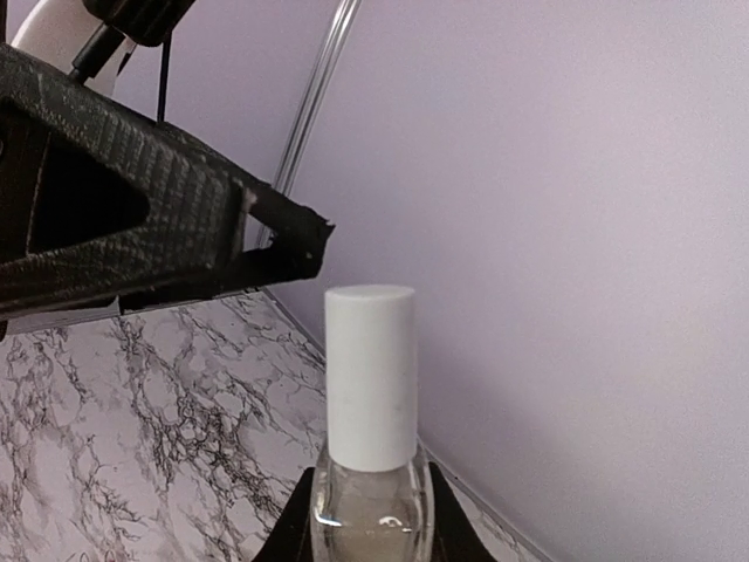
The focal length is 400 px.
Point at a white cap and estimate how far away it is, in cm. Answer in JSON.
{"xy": [370, 319], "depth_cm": 6.1}
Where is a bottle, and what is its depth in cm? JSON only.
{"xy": [372, 494], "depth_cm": 6.4}
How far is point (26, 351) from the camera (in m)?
0.504
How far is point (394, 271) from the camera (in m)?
0.724
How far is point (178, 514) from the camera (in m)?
0.423
